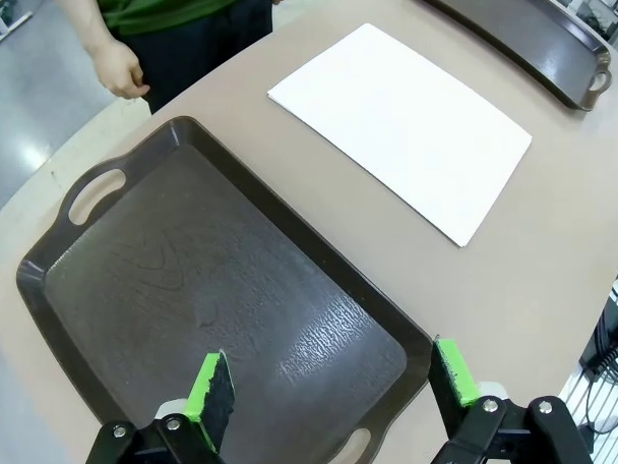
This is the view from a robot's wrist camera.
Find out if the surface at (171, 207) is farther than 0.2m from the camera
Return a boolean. true
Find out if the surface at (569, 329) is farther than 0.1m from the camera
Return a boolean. true
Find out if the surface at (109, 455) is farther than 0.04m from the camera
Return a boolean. true
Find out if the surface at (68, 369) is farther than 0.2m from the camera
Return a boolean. true
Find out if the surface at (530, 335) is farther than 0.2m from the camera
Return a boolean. true
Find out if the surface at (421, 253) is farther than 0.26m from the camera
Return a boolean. true
